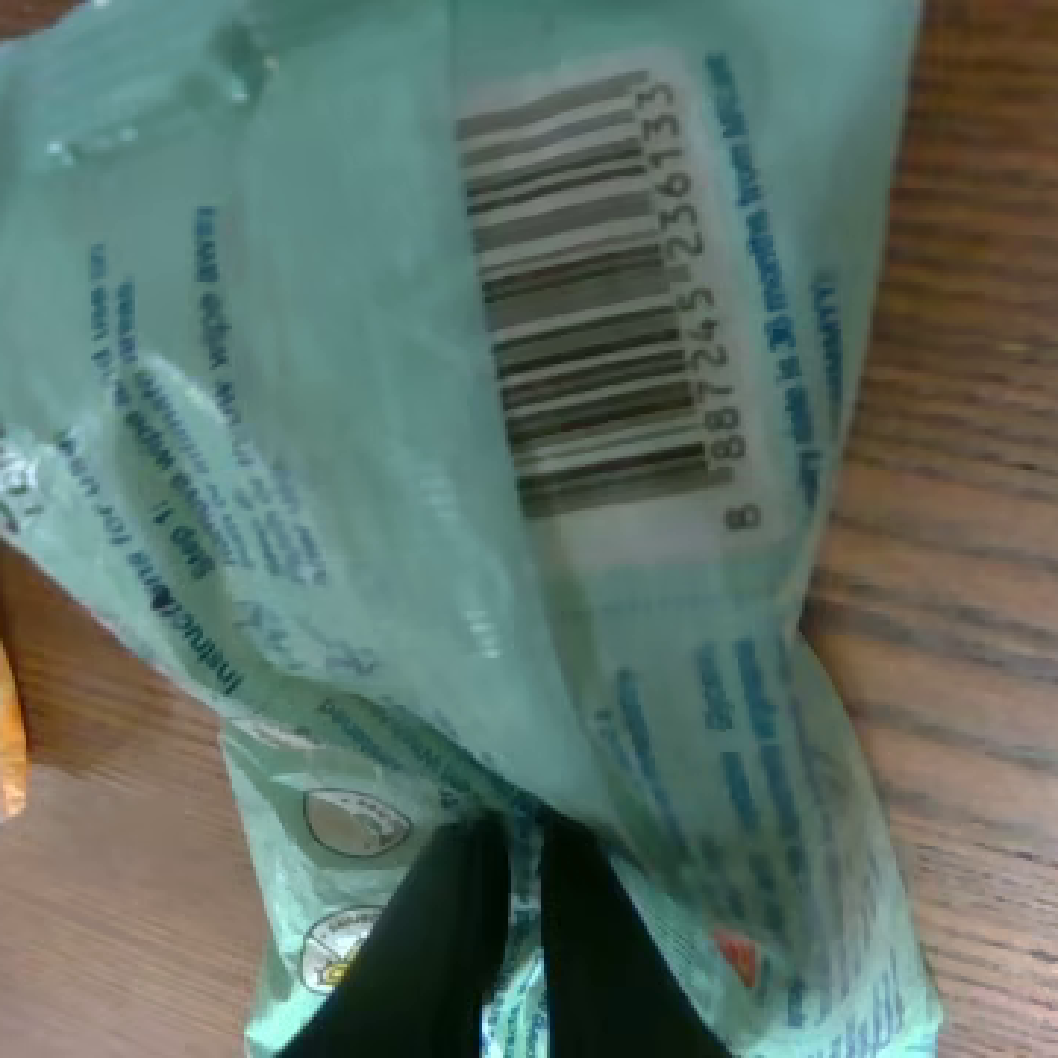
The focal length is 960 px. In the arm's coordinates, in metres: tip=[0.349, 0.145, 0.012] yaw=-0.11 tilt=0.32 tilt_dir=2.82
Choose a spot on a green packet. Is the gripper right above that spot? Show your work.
Green packet: pixel (348, 295)
Going straight down, the gripper lands at: (565, 747)
Error right in the image ≈ -0.010 m
Error up in the image ≈ 0.056 m
Image right, in the arm's axes = (cos(yaw), sin(yaw)) = (cos(-0.11), sin(-0.11)) = (0.994, -0.110)
Image up, in the arm's axes = (-sin(yaw), cos(yaw)) = (0.110, 0.994)
Move = error right · image right + error up · image up = -0.010 · (0.994, -0.110) + 0.056 · (0.110, 0.994) = (-0.004, 0.057) m
Target = tip + move = (0.349, 0.145) + (-0.004, 0.057) = (0.345, 0.202) m
Distance to move = √((-0.004)² + 0.057²) = 0.057 m
Lined up (within 0.02 m)? 0.057 ≥ 0.02, so no
